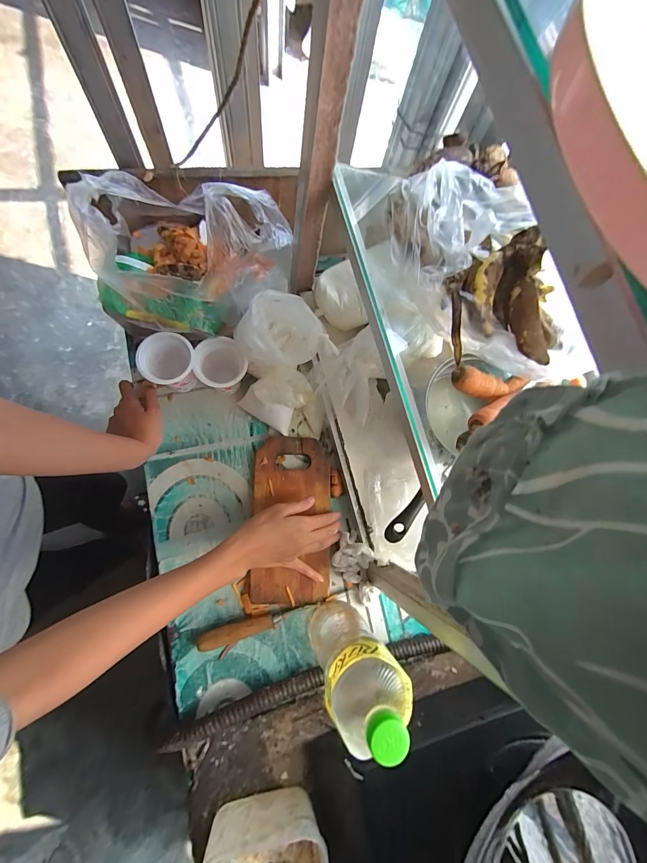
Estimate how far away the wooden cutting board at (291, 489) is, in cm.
49.9
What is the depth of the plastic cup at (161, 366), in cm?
48.3
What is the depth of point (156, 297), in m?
0.34
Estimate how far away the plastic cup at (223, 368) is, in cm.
49.5
